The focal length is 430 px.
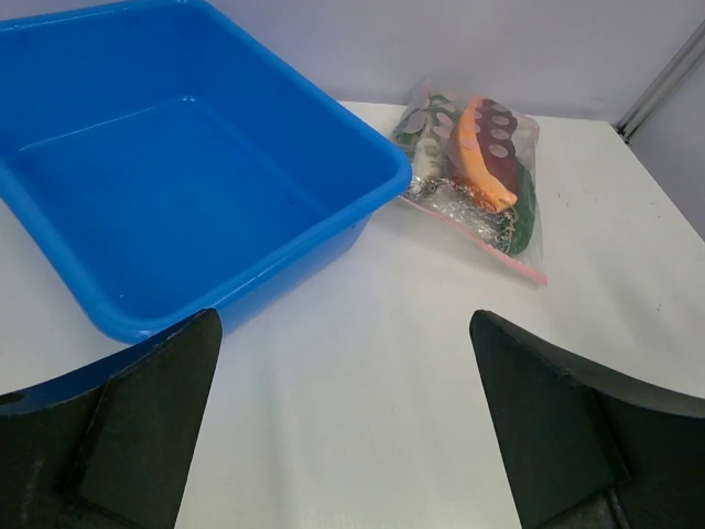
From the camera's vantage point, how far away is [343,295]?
1.532ft

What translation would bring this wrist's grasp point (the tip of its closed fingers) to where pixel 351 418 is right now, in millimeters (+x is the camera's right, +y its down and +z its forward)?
(0, 117, 242)

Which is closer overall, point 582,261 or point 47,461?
point 47,461

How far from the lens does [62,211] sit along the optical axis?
455 millimetres

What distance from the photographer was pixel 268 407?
0.38 metres

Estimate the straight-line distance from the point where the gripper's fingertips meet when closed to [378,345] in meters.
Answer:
0.30

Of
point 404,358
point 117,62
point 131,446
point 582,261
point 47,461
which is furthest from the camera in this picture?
point 582,261

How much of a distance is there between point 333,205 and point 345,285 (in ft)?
0.33

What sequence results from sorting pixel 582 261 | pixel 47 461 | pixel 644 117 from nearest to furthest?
pixel 47 461
pixel 582 261
pixel 644 117

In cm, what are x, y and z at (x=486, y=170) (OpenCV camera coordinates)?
(16.9, -12.5, 54.7)

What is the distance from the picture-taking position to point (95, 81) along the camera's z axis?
1.649 feet

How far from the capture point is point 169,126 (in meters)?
0.56

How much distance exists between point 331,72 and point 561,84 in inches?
16.15

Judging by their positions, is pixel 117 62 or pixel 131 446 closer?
pixel 131 446

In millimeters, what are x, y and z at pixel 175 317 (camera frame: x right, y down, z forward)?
(-118, 33, 284)

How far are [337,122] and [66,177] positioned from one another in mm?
314

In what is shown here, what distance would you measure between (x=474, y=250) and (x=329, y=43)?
0.36 metres

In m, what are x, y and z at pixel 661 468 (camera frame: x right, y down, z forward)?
(0.044, 0.029, 0.061)

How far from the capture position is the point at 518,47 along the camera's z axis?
0.67 metres

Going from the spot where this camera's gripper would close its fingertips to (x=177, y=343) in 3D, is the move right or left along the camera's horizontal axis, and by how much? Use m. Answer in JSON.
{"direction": "left", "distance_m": 0.045}

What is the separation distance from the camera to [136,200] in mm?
481

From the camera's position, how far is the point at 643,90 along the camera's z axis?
31.12 inches

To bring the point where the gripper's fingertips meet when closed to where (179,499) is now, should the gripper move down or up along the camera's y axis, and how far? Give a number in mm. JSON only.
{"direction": "down", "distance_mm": 43}

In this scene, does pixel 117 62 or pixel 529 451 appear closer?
pixel 529 451

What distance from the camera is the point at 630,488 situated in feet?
0.22

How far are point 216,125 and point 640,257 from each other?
2.043 feet

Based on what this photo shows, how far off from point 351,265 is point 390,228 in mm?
81
